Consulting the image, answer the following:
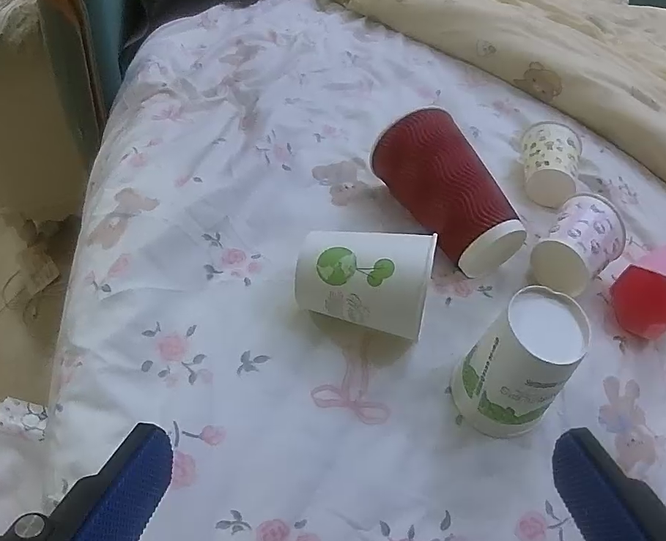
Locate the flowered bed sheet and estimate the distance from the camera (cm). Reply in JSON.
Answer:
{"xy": [286, 490], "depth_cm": 22.2}

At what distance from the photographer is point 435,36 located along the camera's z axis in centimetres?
61.2

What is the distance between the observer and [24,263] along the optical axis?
0.901 meters

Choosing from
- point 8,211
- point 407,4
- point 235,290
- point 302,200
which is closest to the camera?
point 235,290

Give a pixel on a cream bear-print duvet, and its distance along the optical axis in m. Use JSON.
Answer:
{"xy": [652, 51], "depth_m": 0.642}

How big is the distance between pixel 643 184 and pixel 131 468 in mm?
568

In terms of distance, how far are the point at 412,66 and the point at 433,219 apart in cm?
34.4

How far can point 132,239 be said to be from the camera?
0.308m

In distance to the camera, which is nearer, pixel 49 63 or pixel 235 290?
pixel 235 290

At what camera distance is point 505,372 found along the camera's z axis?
227 mm

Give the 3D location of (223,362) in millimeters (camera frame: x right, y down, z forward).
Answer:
(-69, 56, 272)

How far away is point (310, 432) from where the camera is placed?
24.9 centimetres

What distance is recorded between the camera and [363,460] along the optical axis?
241mm

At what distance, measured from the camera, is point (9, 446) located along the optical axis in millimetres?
495

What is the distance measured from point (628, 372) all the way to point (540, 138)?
0.812 ft

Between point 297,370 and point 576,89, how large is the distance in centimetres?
50.6

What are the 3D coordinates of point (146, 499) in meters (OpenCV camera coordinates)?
(-0.044, 0.052, 0.088)

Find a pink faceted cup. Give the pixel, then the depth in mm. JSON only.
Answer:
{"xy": [652, 300], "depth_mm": 298}

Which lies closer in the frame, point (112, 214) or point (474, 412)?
point (474, 412)

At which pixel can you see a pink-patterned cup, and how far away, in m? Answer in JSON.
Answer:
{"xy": [579, 245], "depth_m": 0.302}

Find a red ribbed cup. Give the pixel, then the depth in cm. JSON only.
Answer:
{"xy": [443, 190], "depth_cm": 32.9}

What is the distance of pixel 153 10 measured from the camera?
0.654 m
